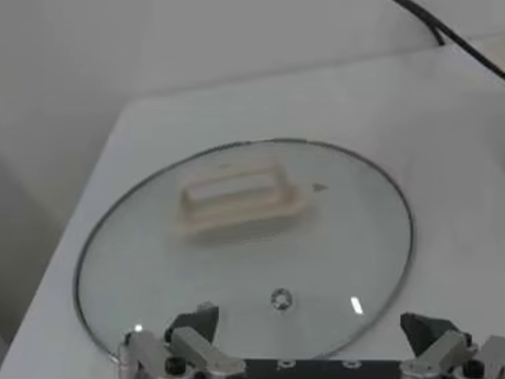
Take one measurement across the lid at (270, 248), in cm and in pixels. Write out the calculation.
Actual size ≈ 27.8 cm
Edge pixels: (85, 246), (412, 251)
Size in pixels = √((412 − 85)² + (251 − 246)²) = 327 px
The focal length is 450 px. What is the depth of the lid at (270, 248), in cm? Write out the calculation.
Distance = focal length × actual size / size in pixels = 450 × 27.8 / 327 = 38.3 cm
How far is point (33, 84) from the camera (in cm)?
60.1
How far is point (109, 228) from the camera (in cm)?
41.1
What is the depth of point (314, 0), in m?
0.575
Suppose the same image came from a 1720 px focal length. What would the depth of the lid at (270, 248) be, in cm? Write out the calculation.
Distance = focal length × actual size / size in pixels = 1720 × 27.8 / 327 = 146.2 cm
